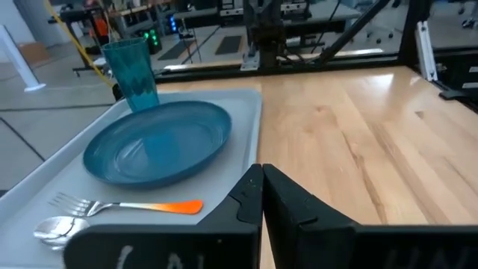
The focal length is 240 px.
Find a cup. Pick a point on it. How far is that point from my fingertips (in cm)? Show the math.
Where the fingertips would meet: pixel (263, 179), depth ≈ 11.0 cm
Cup: pixel (125, 52), depth ≈ 47.3 cm
Forward = object depth - fingertip depth = 47.3 - 11.0 = 36.3 cm
Right of the fingertips ≈ -23.8 cm
Down from the fingertips ≈ -18.5 cm
Straight-line distance = √(forward² + right² + down²) = √(36.3² + (-23.8)² + (-18.5)²) = 47.2 cm
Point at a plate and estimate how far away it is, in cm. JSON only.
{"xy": [163, 142], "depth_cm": 45.0}
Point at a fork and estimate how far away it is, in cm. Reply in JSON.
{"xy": [82, 208], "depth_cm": 32.8}
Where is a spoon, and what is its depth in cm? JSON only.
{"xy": [55, 230], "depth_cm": 28.4}
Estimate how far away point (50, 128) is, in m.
2.565
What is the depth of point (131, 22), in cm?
430.5
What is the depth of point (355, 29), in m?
0.602
